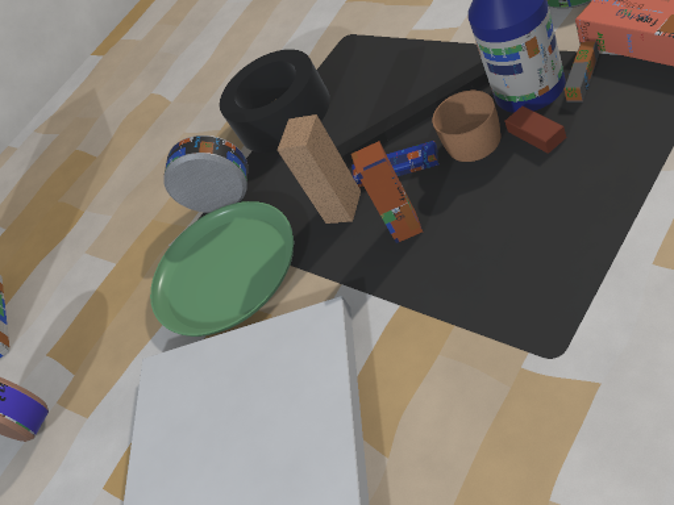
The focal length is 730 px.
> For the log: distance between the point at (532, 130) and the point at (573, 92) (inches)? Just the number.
2.2
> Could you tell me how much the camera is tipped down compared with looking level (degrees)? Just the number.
45
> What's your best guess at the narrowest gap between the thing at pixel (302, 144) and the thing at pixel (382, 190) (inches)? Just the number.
1.6
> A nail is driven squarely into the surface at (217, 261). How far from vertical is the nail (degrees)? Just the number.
0
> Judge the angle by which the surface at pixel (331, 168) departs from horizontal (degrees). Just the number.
90
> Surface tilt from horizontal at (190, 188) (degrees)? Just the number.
90
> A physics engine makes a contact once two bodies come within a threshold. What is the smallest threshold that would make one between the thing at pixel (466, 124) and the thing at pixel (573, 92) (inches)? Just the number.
2.5
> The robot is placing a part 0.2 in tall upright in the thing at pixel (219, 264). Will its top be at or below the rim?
Yep
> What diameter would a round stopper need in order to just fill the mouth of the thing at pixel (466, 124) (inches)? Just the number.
2.2
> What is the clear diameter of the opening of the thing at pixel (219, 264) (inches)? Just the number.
6.1
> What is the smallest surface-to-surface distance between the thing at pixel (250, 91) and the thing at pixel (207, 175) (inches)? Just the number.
1.5
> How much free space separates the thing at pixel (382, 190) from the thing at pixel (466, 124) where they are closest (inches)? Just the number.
2.5
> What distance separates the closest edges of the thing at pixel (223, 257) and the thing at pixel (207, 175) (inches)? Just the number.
0.3
